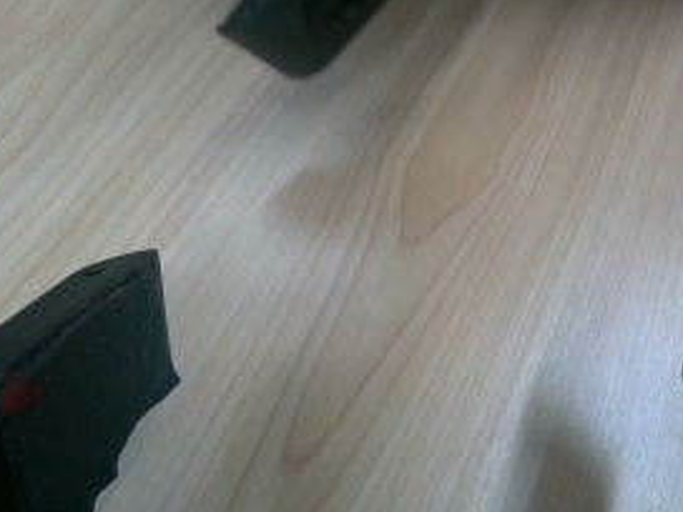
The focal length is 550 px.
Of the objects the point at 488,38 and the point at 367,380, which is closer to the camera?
the point at 367,380

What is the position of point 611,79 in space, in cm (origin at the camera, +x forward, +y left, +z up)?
(16.2, -8.3, 5.5)

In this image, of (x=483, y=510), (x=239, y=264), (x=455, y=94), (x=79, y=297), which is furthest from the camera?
(x=455, y=94)

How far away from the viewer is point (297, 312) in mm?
130

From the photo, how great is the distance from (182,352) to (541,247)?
9.0 centimetres

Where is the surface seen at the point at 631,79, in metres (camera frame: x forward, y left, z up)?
(0.162, -0.089, 0.055)

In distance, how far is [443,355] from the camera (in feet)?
0.402

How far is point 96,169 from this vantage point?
0.503 feet

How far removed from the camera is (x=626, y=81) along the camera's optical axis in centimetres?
16.1

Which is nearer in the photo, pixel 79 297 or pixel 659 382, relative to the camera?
pixel 79 297

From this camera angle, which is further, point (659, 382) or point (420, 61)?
point (420, 61)

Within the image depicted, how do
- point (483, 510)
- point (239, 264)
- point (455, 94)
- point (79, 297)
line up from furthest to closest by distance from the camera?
1. point (455, 94)
2. point (239, 264)
3. point (483, 510)
4. point (79, 297)

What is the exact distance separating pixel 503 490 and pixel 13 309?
0.388ft

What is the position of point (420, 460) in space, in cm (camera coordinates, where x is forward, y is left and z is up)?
(11.2, -1.7, -4.2)

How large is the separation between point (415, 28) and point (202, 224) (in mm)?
95

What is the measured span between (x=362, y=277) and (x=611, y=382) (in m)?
0.061

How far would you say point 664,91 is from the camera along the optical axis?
0.159m

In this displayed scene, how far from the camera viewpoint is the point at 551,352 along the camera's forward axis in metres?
0.121

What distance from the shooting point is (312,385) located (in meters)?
0.121

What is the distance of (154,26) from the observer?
0.182 meters

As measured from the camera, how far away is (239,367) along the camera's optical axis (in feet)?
0.406

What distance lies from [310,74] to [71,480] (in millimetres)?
100

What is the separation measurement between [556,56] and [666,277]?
8.0 centimetres
